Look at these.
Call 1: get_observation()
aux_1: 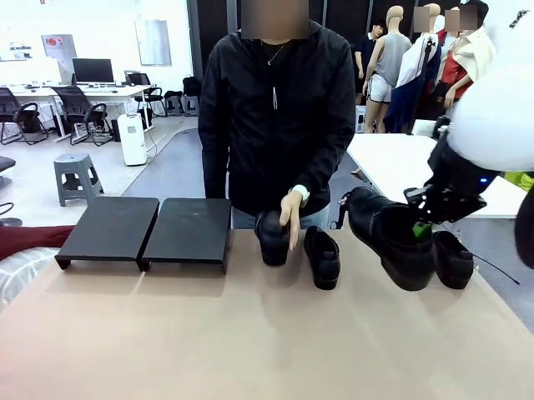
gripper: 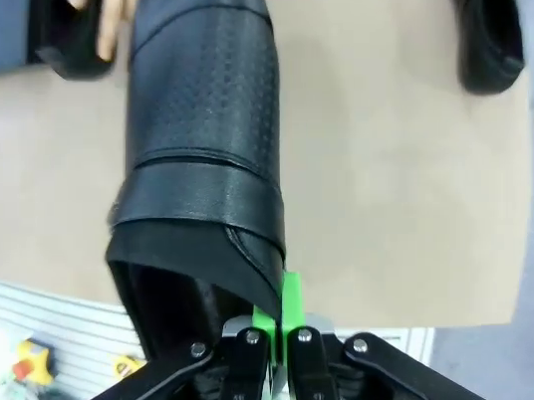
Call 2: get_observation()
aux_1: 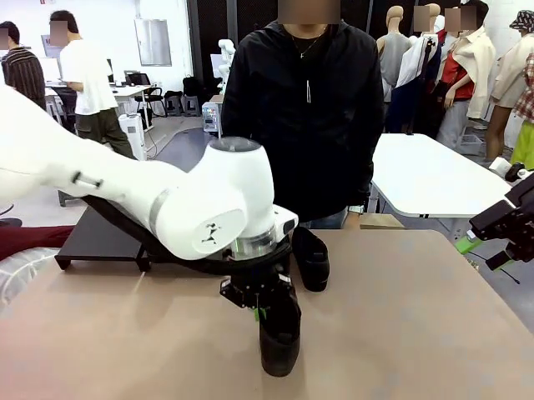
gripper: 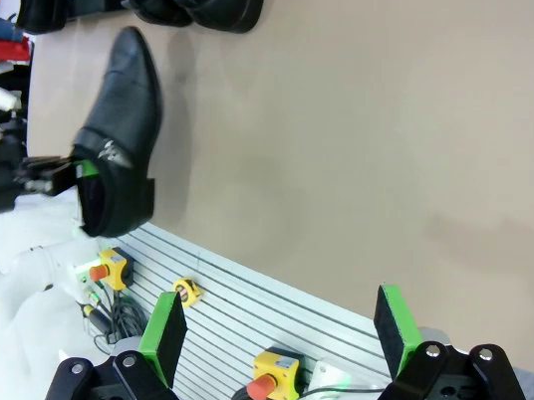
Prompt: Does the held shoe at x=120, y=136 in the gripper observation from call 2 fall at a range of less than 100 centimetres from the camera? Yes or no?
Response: yes

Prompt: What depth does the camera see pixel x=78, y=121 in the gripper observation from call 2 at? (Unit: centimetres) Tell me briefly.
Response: 65.9 centimetres or so.

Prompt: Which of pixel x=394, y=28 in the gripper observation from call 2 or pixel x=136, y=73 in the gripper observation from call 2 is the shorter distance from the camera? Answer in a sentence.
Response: It's pixel x=394, y=28 in the gripper observation from call 2.

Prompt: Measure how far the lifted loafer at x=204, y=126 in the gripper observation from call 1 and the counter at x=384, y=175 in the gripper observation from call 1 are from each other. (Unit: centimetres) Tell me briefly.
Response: About 33.2 centimetres apart.

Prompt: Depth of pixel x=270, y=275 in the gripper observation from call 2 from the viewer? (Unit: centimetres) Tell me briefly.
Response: Around 43.9 centimetres.

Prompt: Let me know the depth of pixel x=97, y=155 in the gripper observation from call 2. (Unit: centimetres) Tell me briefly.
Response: 39.2 centimetres from the camera.

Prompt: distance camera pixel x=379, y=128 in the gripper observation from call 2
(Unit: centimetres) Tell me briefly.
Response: 33.7 centimetres.

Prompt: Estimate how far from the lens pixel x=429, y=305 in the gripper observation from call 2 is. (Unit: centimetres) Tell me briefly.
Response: Looks like 33.2 centimetres.

